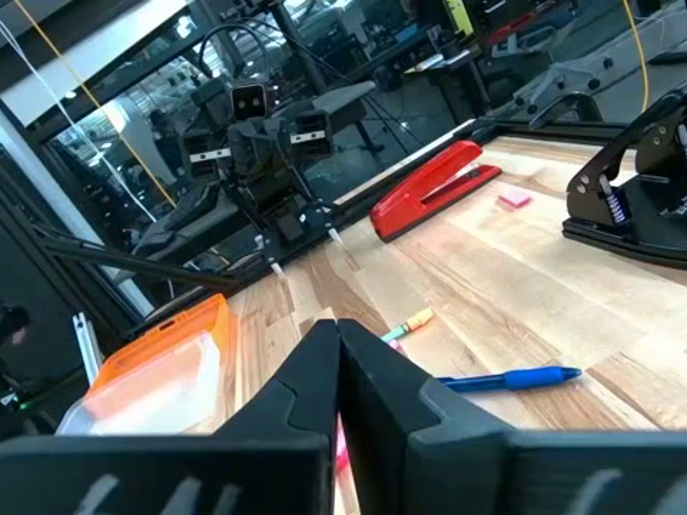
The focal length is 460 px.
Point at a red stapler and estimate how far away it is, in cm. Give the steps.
Location: (451, 176)
Endpoints: (417, 169), (443, 208)
Apparent size = sqrt((443 - 417)^2 + (208 - 169)^2) = 47 px
Real size: about 6.2 cm
Distance from the camera = focal length * real size / apparent size = 460 * 6.2 / 47 = 60.7 cm
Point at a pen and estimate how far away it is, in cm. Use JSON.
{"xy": [547, 376], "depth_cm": 29.1}
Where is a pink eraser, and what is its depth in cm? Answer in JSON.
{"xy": [514, 198], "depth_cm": 52.2}
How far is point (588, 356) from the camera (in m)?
0.29
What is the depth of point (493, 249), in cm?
46.1
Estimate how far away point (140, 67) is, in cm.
345.0
